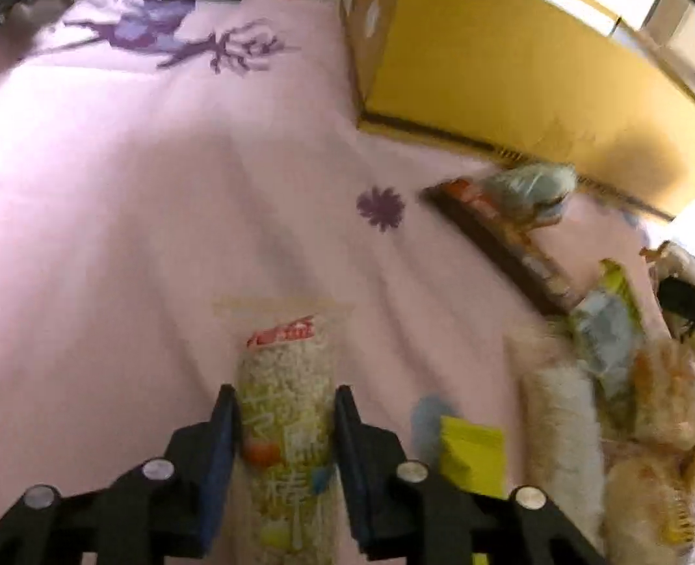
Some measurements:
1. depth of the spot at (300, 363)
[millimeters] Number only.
106
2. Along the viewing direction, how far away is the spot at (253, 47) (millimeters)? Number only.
266
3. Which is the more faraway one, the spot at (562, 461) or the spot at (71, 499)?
spot at (562, 461)
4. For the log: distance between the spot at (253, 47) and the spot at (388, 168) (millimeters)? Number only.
155
